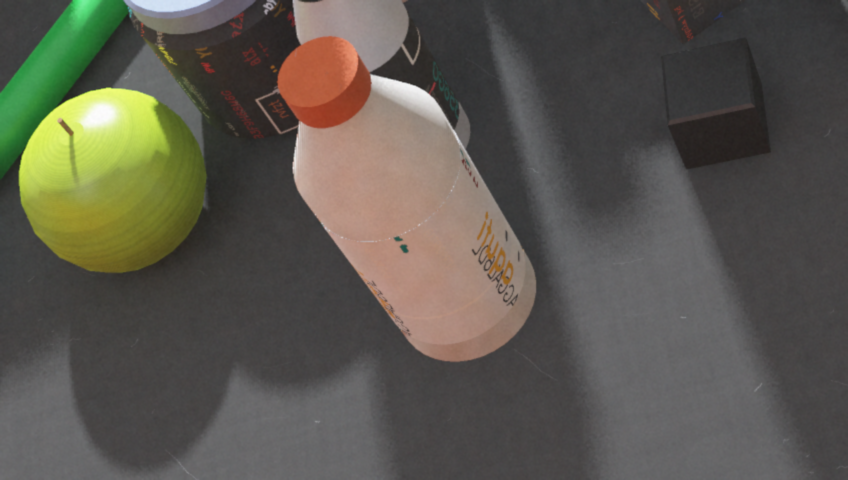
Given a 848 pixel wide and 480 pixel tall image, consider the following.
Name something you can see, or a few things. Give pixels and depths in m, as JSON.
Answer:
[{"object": "block", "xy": [715, 104], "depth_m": 0.716}]

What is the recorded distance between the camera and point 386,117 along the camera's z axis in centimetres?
63.8

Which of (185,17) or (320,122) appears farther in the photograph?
(185,17)

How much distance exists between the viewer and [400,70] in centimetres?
73.7

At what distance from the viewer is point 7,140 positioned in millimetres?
868

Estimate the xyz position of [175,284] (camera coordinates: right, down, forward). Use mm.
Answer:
(-111, 20, 810)

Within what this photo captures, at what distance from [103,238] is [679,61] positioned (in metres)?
0.253

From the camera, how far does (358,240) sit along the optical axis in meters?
0.664

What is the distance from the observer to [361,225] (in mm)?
653

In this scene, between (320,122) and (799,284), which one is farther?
(799,284)

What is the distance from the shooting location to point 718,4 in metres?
0.774

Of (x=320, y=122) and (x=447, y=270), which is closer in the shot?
(x=320, y=122)

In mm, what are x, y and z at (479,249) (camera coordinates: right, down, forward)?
(21, 4, 690)

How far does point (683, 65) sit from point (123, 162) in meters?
0.237

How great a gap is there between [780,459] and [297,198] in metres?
0.257

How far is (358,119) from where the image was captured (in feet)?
2.074

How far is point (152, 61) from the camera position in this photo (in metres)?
0.889

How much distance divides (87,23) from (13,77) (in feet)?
0.146
